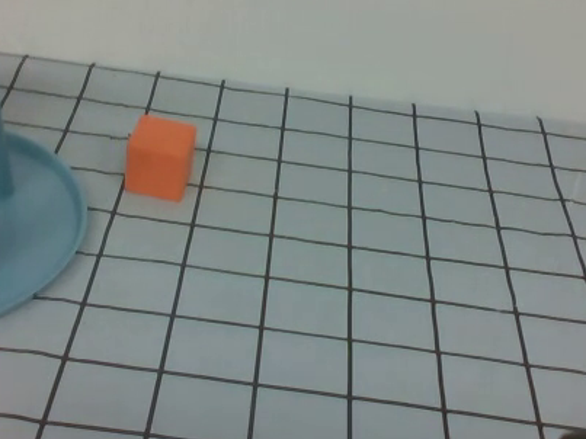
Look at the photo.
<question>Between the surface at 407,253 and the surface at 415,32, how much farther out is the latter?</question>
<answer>Relative to the surface at 407,253, the surface at 415,32 is further back by 9.4 centimeters.</answer>
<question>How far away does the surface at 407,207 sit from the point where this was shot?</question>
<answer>The surface at 407,207 appears at a camera distance of 53.8 centimeters.</answer>
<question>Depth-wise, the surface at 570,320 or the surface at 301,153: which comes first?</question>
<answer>Comparing the surface at 570,320 and the surface at 301,153, the smaller distance from the camera belongs to the surface at 570,320.</answer>
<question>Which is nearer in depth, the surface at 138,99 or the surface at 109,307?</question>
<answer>In the depth comparison of the surface at 138,99 and the surface at 109,307, the closer one is the surface at 109,307.</answer>
